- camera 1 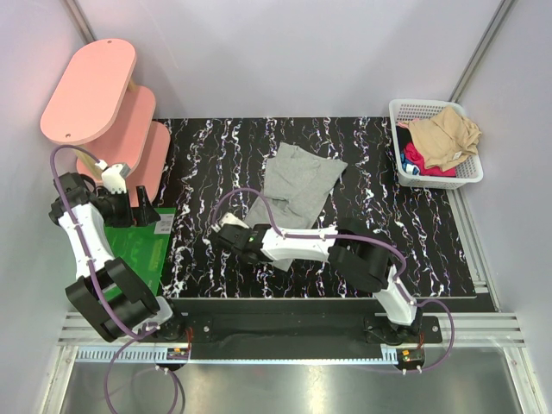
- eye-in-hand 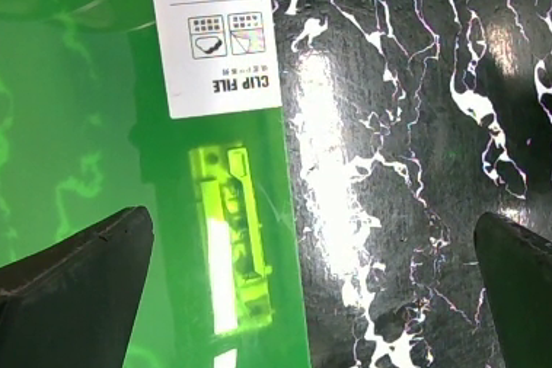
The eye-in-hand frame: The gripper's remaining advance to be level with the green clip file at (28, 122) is 9 cm.
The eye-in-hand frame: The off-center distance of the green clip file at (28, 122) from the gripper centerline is 13 cm left.
